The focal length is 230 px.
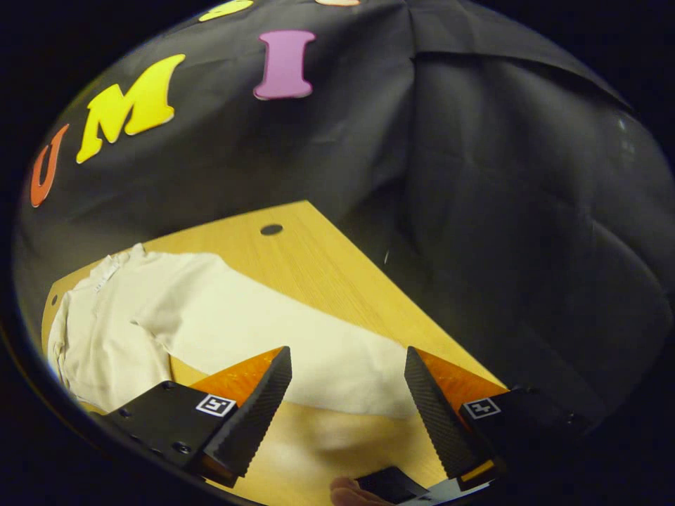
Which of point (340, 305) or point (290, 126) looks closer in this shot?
point (340, 305)

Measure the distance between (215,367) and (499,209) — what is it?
67.9cm

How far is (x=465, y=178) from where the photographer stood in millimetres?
534

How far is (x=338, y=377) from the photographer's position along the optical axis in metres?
0.210

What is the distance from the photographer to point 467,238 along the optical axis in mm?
583

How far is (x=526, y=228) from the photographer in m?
0.403

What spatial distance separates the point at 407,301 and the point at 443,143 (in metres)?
0.569

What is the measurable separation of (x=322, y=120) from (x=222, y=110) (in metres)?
0.297

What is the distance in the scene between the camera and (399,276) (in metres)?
0.941

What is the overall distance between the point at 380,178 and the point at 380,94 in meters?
0.350

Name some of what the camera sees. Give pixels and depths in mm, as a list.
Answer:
- table (328, 267): 390 mm
- long sleeve (264, 334): 264 mm

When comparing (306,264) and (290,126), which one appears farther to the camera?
(290,126)

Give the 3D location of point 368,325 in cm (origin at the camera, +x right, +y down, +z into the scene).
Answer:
(3.9, 10.5, 27.4)

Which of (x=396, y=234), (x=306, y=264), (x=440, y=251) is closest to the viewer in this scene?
(x=306, y=264)

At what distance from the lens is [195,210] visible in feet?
1.876

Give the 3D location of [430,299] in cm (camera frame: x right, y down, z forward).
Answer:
(34.9, 19.6, 78.4)

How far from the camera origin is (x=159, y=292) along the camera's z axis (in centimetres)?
30.8

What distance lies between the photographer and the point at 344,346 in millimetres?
248
